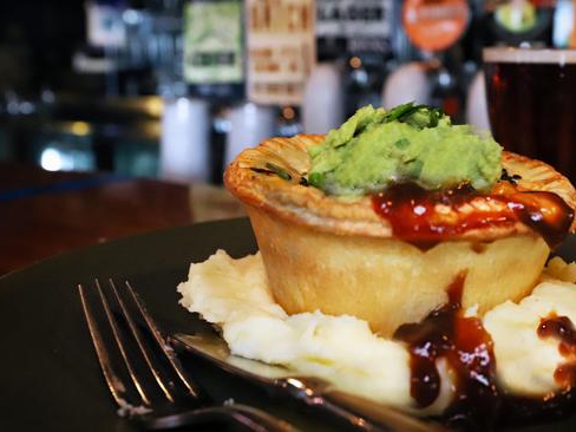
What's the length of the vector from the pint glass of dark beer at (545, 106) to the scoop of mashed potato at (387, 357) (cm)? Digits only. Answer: 29.0
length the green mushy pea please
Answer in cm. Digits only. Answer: 6.7
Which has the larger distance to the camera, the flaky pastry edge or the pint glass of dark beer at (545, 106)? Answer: pint glass of dark beer
